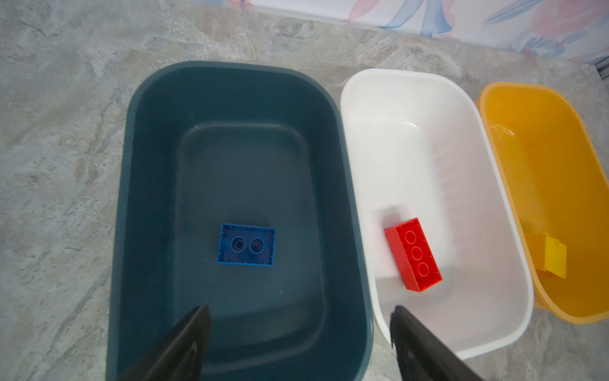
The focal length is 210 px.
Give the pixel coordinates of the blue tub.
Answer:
[231, 66]

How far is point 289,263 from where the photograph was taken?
211 millimetres

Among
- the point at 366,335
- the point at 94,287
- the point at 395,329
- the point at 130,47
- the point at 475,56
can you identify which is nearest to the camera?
the point at 395,329

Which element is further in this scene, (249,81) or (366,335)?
(249,81)

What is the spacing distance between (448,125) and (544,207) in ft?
0.638

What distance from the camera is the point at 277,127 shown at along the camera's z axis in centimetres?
23.8

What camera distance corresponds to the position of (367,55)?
30.6 centimetres

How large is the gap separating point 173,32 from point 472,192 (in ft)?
1.246

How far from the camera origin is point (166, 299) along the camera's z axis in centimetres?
17.6

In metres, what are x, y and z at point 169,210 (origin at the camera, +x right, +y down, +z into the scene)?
(-0.117, 0.013, 0.192)

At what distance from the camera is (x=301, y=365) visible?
17.9cm

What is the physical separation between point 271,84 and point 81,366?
0.263 meters

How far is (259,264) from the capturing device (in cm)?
18.8

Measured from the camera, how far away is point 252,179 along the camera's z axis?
0.730 feet

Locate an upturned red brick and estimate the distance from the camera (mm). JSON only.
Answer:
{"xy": [413, 254], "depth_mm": 228}

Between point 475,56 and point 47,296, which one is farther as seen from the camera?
point 475,56

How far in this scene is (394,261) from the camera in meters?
0.238

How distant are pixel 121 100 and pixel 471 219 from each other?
0.391m

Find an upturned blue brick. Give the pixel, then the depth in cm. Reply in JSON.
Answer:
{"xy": [246, 244], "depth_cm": 19.2}

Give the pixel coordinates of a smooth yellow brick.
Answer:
(553,256)

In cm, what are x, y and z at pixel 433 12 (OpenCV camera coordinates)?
(21.3, -27.1, 33.9)
